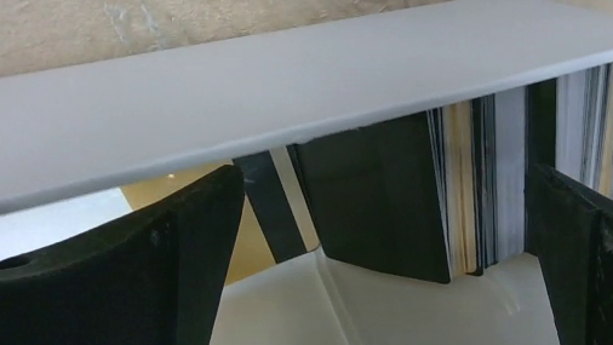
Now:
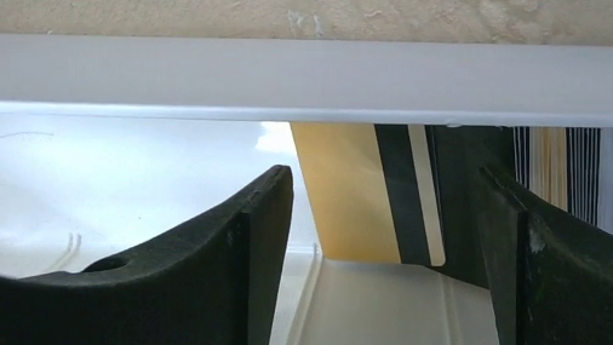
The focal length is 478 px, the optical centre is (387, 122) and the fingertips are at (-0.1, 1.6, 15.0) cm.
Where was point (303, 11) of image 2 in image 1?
[125, 2]
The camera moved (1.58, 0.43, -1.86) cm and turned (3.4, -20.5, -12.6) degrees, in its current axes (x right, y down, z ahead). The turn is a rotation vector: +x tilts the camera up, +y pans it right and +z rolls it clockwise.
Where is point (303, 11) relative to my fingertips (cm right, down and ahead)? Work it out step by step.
Match in image 1: (125, 2)
Lens distortion: small
With the camera's turn undone = (125, 2) rotated by (-3.4, 20.5, 12.6) degrees = (343, 13)
Parallax in x = 343 - 303 = 40 px
Pixels from centre = 343 - 387 = -44 px
Depth = (focal length · move right - pixels from centre · move ahead) / parallax = (478 · 1.58 - (-44) · (-1.86)) / 40 = (755.24 - 81.84) / 40 = 673.4 / 40 = 16.8 cm
Right of the camera = (x - centre x) · depth / focal length = (303 - 387) · 16.8 / 478 = -3.0 cm
Down from the camera = (y - centre y) · depth / focal length = (11 - 122) · 16.8 / 478 = -3.9 cm
Offset = (right, down, depth) - fingertips = (-3.0, -3.9, 16.8) - (-0.1, 1.6, 15.0) = (-2.9, -5.5, 1.8) cm
Would closing now pinch that exact spot? no
